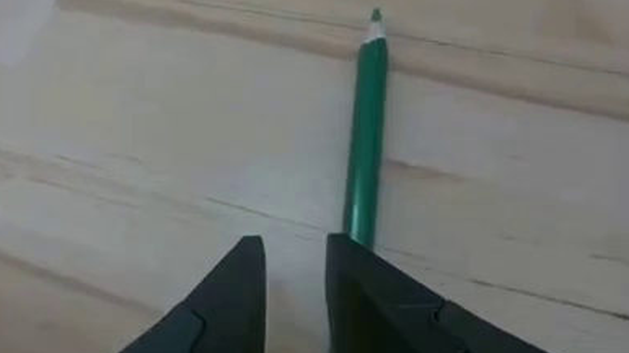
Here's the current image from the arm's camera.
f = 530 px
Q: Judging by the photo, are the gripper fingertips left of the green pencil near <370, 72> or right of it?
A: left
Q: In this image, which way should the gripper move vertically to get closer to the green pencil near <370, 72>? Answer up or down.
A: up
